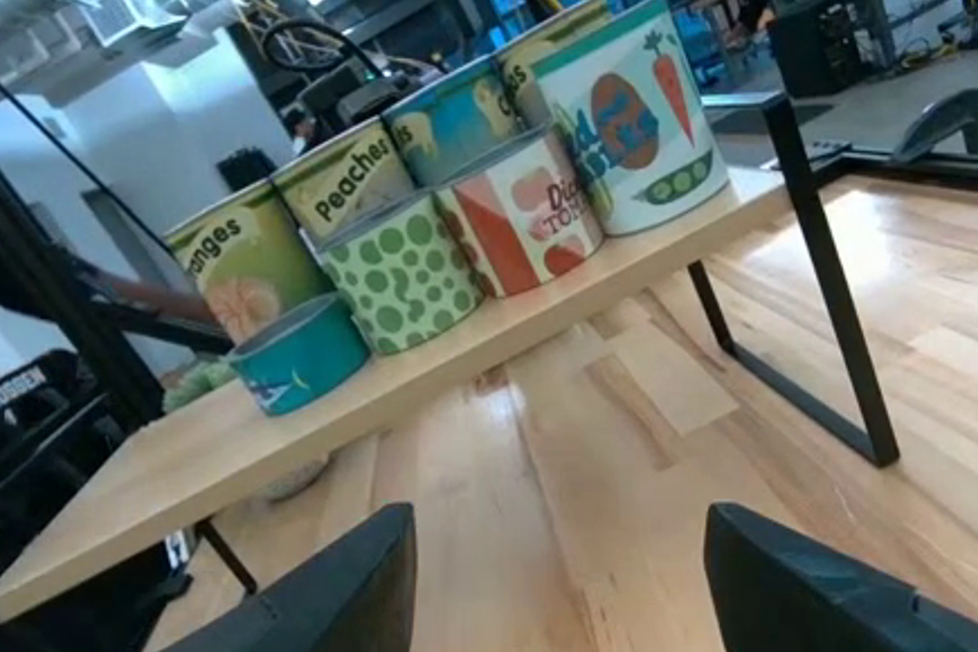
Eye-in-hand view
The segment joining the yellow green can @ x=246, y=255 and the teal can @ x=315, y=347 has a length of 8.6 centimeters.
